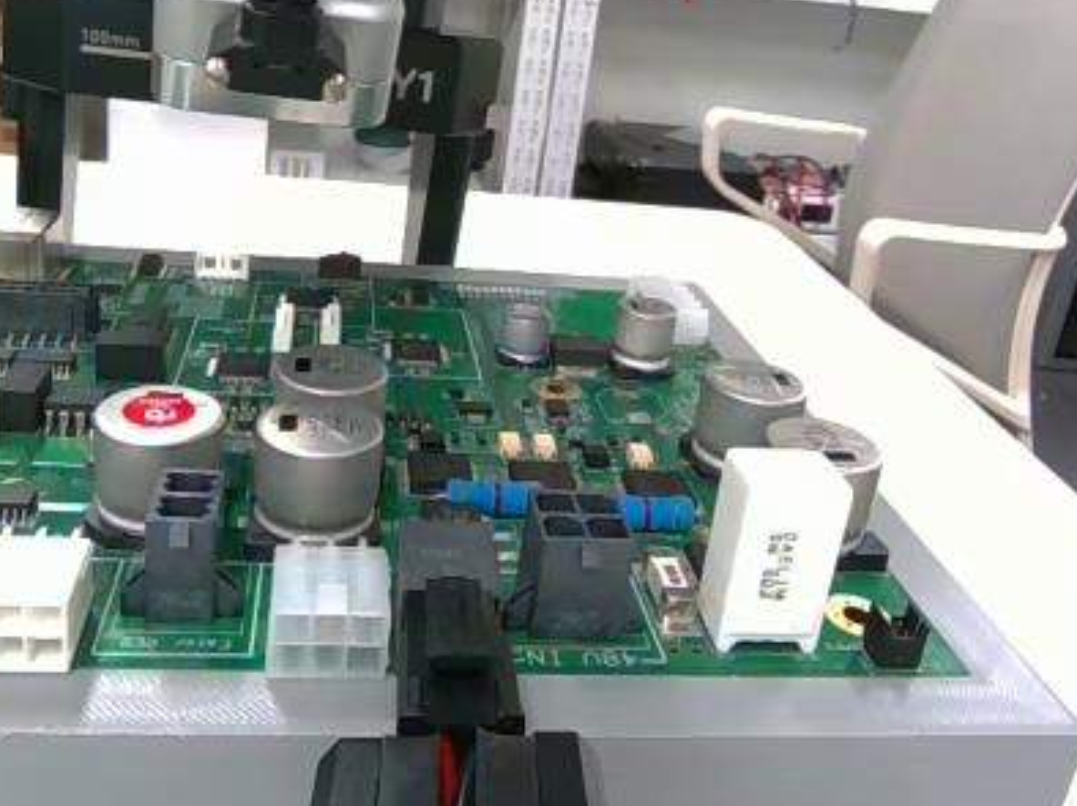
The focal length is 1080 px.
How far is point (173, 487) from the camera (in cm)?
15.3
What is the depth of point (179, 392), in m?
0.17
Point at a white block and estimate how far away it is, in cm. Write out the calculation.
Location: (774, 545)
Edges: (755, 639), (793, 452)
Size in the image = sqrt((793 - 755)**2 + (639 - 452)**2) = 191 px
Actual size ~ 2.8 cm
Distance from the camera = focal length * actual size / size in the image = 1080 * 2.8 / 191 = 15.8 cm
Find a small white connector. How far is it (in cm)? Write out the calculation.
Location: (318, 605)
Edges: (328, 545), (328, 676)
Size in the image = 676 - 545 = 131 px
Actual size ~ 1.7 cm
Distance from the camera = focal length * actual size / size in the image = 1080 * 1.7 / 131 = 14.0 cm
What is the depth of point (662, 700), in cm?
14.4
